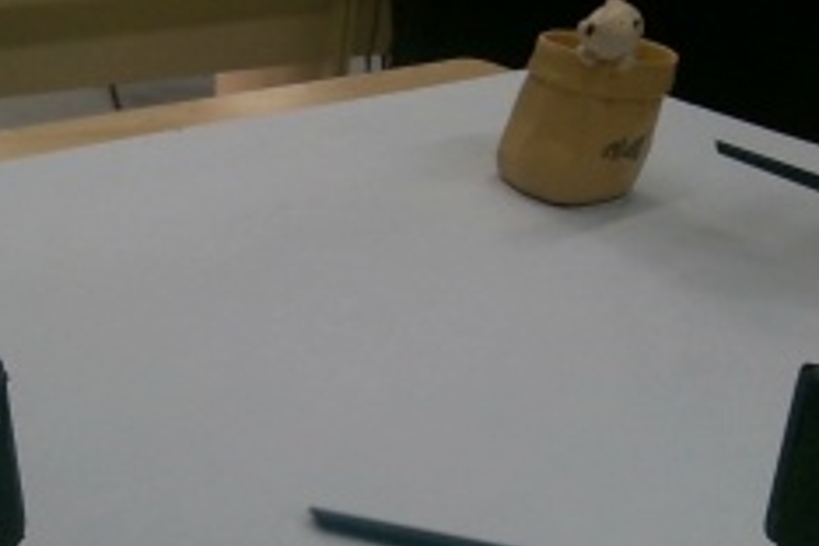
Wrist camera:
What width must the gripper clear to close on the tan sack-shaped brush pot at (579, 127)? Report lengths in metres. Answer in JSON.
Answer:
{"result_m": 0.074}
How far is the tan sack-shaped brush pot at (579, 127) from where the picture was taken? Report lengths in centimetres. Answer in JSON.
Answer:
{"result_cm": 39.3}
